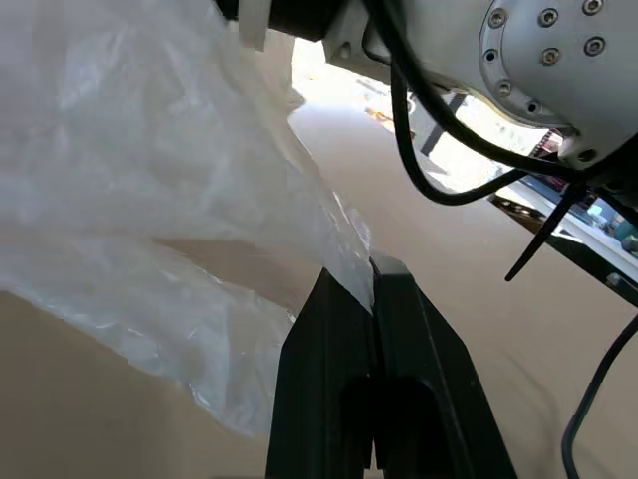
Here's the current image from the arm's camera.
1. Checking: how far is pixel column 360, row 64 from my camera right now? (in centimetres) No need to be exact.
16
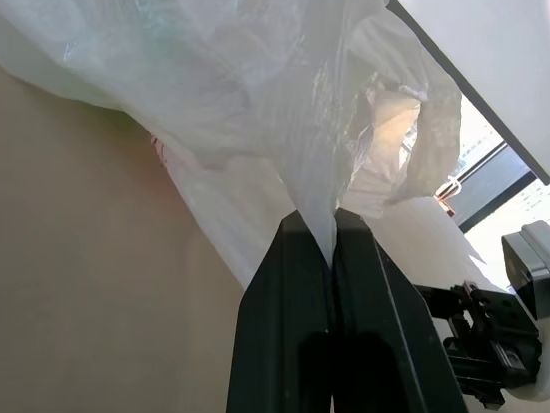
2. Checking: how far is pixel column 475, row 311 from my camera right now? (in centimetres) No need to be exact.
25
